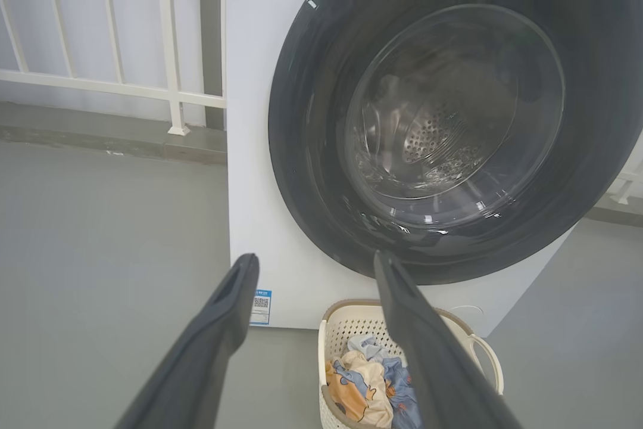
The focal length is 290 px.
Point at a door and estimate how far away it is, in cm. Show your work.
Pixel: (301, 178)
Edges: (268, 142), (635, 142)
Apparent size = 635 − 268 = 367 px
Actual size ≈ 46.4 cm
Depth = focal length × actual size ÷ apparent size = 290 × 46.4 ÷ 367 = 36.7 cm
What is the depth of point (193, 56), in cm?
94.3
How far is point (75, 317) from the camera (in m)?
0.55
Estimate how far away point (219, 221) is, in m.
0.87
